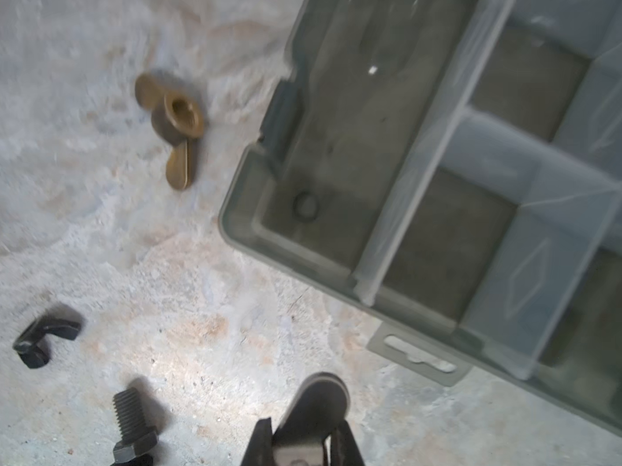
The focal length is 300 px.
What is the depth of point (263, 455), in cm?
7.6
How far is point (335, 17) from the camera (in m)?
0.152
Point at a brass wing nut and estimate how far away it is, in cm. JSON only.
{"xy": [176, 112], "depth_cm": 15.5}
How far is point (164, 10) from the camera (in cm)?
15.8
